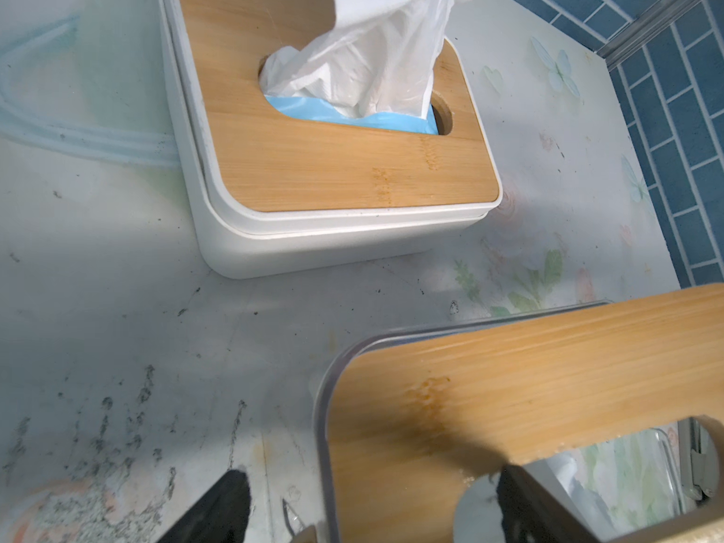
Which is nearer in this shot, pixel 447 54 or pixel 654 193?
pixel 447 54

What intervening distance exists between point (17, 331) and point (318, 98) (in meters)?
0.16

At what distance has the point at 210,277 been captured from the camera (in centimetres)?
17.8

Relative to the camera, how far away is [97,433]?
139 mm

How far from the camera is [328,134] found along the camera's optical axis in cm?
15.2

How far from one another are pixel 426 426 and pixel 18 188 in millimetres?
201

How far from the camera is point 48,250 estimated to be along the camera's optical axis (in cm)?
15.0

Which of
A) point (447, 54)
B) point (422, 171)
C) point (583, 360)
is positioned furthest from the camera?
point (447, 54)

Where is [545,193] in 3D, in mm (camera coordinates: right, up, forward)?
(222, 86, 377)

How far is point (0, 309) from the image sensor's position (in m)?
0.14

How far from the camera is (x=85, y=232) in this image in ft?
0.52

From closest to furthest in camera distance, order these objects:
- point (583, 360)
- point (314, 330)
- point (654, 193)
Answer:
point (583, 360)
point (314, 330)
point (654, 193)

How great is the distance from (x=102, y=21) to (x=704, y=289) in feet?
1.04

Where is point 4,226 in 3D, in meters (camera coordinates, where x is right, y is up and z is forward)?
(-0.156, 0.019, 0.146)

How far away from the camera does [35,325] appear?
0.462ft

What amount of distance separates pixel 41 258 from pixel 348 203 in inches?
5.50

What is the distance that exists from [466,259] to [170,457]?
9.56 inches

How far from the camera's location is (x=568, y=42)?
0.54 m

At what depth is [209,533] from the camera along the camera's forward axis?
0.07 m

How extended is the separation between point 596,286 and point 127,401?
46.5 cm

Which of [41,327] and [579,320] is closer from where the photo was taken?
[579,320]

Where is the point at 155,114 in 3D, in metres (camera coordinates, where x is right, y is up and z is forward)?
(-0.115, 0.082, 0.188)

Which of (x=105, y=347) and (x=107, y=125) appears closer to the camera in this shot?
(x=105, y=347)
